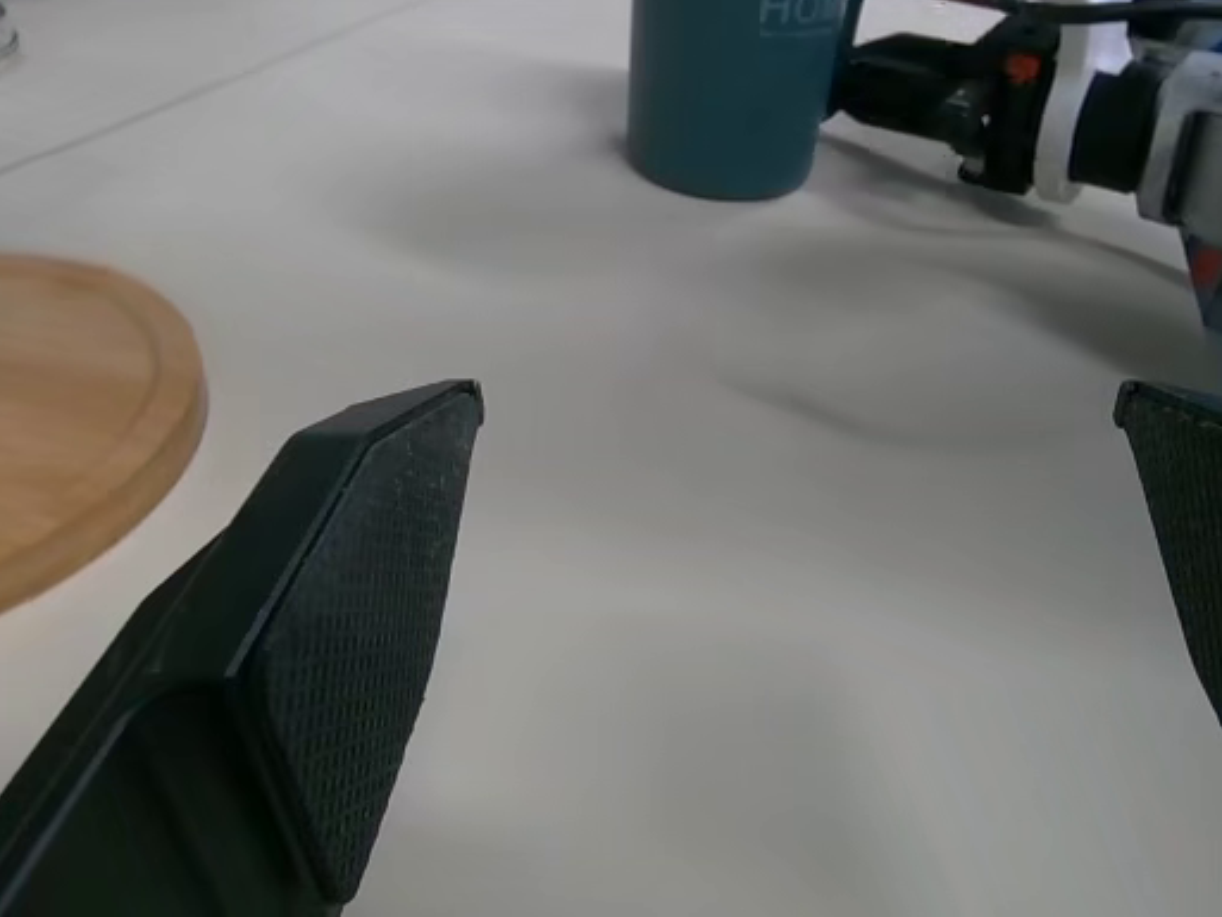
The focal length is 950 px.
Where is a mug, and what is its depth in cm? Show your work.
Pixel: (730, 51)
Endpoints: (632, 36), (840, 57)
Apparent span = sqrt((840 - 632)^2 + (57 - 36)^2) = 209 px
Actual span ≈ 7.6 cm
Distance from the camera = focal length * actual span / apparent span = 950 * 7.6 / 209 = 34.5 cm
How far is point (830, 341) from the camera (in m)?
0.28
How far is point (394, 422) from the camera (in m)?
0.08
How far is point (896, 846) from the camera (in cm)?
15.4
